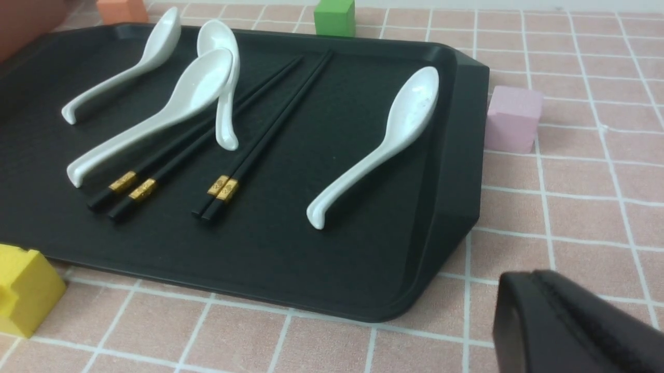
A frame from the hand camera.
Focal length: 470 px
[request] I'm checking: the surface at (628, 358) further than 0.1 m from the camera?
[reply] no
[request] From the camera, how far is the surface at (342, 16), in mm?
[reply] 447 mm
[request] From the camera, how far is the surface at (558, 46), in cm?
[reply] 45.9 cm
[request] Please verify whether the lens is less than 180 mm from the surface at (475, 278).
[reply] no
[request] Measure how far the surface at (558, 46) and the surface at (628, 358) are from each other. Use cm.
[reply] 44.9 cm
